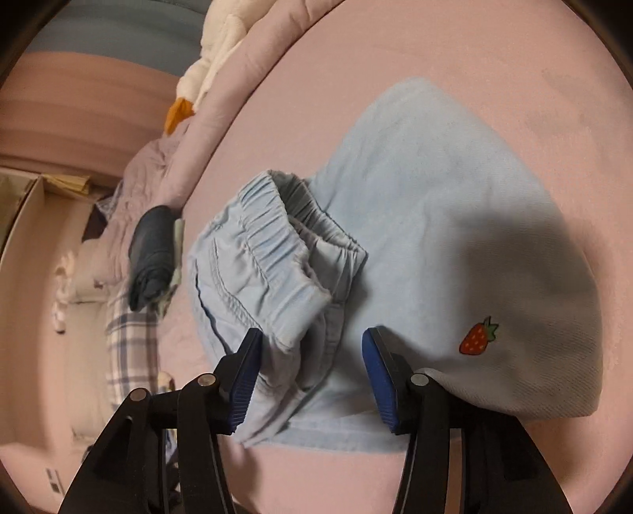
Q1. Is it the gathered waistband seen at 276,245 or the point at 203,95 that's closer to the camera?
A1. gathered waistband seen at 276,245

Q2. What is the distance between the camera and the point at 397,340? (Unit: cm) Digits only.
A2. 10.3

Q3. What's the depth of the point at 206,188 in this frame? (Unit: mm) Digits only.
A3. 403

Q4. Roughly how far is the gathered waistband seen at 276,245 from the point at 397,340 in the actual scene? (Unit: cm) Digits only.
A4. 7.4

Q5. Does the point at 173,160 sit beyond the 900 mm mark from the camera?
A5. no

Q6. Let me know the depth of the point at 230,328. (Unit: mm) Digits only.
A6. 136

